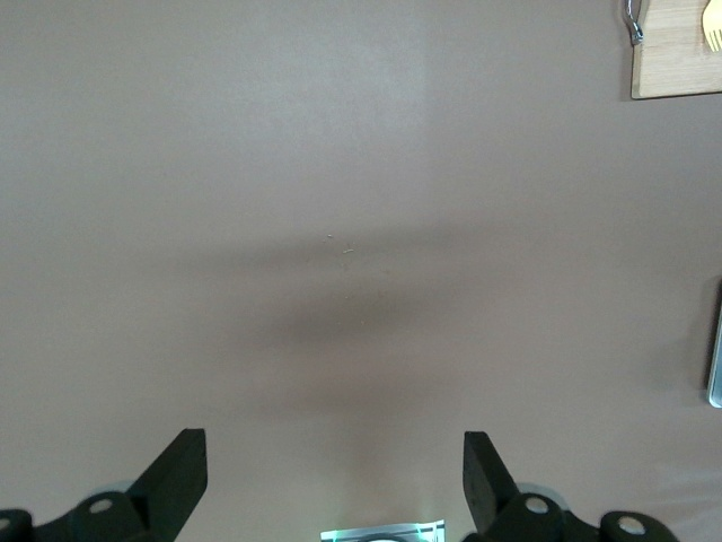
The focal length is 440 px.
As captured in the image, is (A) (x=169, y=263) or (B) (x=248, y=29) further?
(A) (x=169, y=263)

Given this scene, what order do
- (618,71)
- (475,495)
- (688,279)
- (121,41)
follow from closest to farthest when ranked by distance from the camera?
1. (475,495)
2. (121,41)
3. (618,71)
4. (688,279)

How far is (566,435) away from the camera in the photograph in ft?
2.162

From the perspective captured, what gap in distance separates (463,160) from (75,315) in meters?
0.531

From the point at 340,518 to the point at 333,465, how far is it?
10.2 centimetres

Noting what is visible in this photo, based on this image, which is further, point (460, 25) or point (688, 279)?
point (688, 279)

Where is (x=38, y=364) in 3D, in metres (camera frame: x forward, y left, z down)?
(0.576, 0.433, 0.117)

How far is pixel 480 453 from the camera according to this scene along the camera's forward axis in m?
0.132

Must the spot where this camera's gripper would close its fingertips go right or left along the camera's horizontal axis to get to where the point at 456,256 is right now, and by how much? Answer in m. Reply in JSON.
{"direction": "right", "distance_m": 0.129}

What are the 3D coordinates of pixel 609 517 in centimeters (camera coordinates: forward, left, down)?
(10.0, -5.6, 5.6)

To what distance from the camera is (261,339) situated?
1.920 ft

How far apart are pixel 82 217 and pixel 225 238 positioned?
0.560 ft

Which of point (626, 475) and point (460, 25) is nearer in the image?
point (460, 25)

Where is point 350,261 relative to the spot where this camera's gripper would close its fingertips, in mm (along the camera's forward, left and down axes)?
(397, 8, -81)

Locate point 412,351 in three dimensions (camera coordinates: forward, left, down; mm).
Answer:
(603, -66, 104)

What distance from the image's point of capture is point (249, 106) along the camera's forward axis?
1.646 feet

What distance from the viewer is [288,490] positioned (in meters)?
0.659

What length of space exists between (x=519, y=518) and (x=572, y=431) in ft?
2.129

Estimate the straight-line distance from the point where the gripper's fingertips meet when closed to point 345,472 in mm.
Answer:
544

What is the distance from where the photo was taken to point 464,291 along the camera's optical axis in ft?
1.912

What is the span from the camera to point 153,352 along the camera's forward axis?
22.89 inches

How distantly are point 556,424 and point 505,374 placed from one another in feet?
0.402

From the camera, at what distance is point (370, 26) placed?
0.485 m

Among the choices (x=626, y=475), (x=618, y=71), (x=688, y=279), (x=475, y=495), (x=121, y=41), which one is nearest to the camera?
(x=475, y=495)

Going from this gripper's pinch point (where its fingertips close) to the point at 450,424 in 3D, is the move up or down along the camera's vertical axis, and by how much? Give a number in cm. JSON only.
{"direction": "down", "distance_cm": 15.5}

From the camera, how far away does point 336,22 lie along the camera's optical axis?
1.580 ft

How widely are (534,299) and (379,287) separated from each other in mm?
212
